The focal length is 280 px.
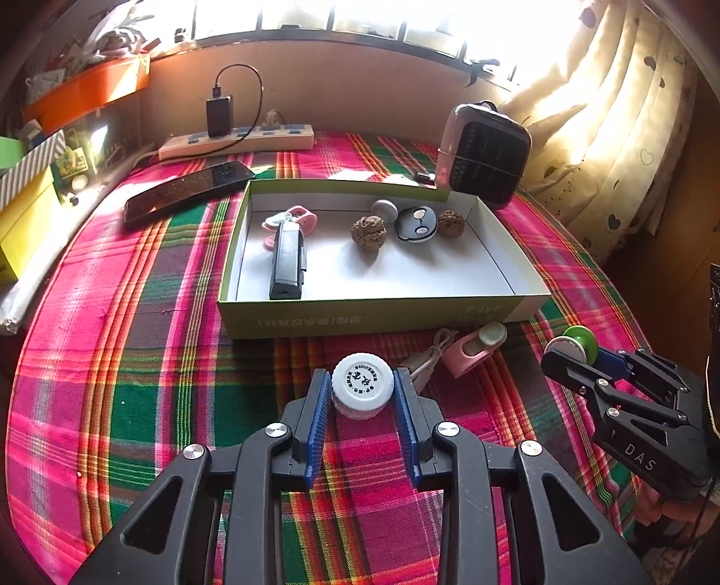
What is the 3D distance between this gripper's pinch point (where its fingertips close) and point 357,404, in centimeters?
2.5

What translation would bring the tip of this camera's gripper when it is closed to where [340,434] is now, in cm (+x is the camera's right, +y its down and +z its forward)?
(-1.0, 3.4, 0.6)

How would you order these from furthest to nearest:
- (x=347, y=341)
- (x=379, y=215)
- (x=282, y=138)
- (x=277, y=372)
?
(x=282, y=138) > (x=379, y=215) > (x=347, y=341) > (x=277, y=372)

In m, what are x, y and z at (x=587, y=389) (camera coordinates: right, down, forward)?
(0.129, 0.047, 0.112)

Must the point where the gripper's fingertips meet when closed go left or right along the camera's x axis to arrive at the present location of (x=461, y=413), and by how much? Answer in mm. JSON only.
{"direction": "right", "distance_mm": 63}

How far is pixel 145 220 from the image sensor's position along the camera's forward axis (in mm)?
211

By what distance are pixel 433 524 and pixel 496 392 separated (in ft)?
0.317

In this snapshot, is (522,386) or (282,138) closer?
(522,386)

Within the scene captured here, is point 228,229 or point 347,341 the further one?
point 228,229

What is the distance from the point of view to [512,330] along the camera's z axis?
204mm

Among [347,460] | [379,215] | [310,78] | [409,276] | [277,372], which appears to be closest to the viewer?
[347,460]

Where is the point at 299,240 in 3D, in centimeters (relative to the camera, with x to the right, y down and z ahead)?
(-4.2, -4.6, 18.8)

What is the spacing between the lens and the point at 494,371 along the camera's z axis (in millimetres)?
176

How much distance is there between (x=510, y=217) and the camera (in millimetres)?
348

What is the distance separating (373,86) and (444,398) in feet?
1.824

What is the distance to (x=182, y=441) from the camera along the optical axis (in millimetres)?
114

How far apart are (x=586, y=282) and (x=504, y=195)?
0.167 m

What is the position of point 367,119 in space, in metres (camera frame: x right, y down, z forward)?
(0.016, -0.381, 0.476)

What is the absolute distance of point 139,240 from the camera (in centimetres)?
20.0

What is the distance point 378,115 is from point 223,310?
0.529 meters

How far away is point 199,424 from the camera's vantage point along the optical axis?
0.123 m

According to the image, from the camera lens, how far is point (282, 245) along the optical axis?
0.179m

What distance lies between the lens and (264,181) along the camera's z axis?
221 millimetres

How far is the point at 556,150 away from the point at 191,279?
786mm

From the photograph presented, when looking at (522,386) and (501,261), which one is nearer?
(522,386)

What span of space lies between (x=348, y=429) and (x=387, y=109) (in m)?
0.572

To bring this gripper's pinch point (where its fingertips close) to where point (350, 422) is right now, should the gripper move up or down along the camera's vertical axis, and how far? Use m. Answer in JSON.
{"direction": "down", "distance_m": 0.029}
